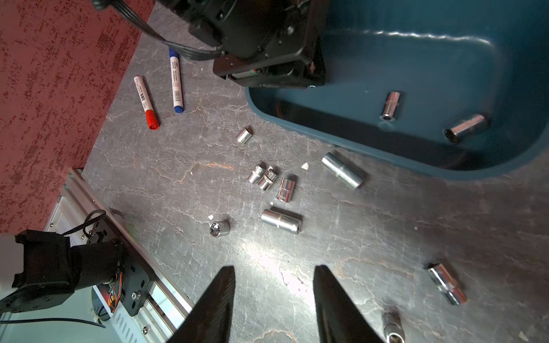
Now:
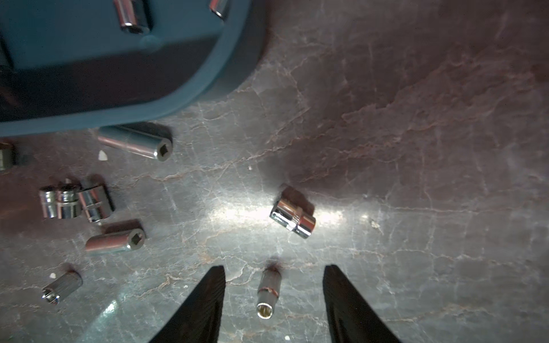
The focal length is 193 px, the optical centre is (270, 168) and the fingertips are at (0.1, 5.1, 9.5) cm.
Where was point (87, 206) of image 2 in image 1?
[283, 188]
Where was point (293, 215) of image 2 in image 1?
[449, 281]
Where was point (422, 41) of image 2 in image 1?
out of view
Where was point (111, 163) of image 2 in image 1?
[308, 173]
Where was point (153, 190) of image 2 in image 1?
[327, 203]
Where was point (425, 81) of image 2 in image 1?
out of view
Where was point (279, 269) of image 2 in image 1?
[402, 321]
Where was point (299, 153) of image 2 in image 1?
[465, 239]
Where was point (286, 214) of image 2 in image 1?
[441, 277]
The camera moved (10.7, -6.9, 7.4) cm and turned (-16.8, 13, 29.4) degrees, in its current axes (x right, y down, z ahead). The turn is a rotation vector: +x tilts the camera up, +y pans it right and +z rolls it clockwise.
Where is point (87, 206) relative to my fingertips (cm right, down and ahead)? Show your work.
In image 1: (283, 188)
Lens distortion: small
With the camera's turn undone = (283, 188) rotated by (16.8, -13, -29.4) degrees = (234, 135)
Parallax in x = 234 - 87 = 147 px
Pixels from centre = 234 - 270 = -36 px
Depth = (focal length * move right - pixels from centre * move ahead) / parallax = (193 * 10.7 - (-36) * 7.4) / 147 = (2065.1 - (-266.4)) / 147 = 2331.5 / 147 = 15.9 cm
Right of the camera ~ -15.1 cm
Down from the camera ~ 2.9 cm
Offset = (right, down, depth) - fingertips = (-15.1, 2.9, 15.9) - (0.1, 5.1, 9.5) = (-15.2, -2.2, 6.4) cm
Between the fingers? no
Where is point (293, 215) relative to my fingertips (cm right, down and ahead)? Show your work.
In image 1: (449, 281)
Lens distortion: small
With the camera's turn undone = (449, 281) rotated by (16.8, -13, -29.4) degrees = (387, 136)
Parallax in x = 387 - 293 = 94 px
Pixels from centre = 387 - 270 = 117 px
Depth = (focal length * move right - pixels from centre * move ahead) / parallax = (193 * 10.7 - 117 * 7.4) / 94 = (2065.1 - 865.8) / 94 = 1199.3 / 94 = 12.8 cm
Right of the camera ~ 1.5 cm
Down from the camera ~ 2.9 cm
Offset = (right, down, depth) - fingertips = (1.5, 2.9, 12.8) - (0.1, 5.1, 9.5) = (1.4, -2.2, 3.3) cm
Between the fingers? no
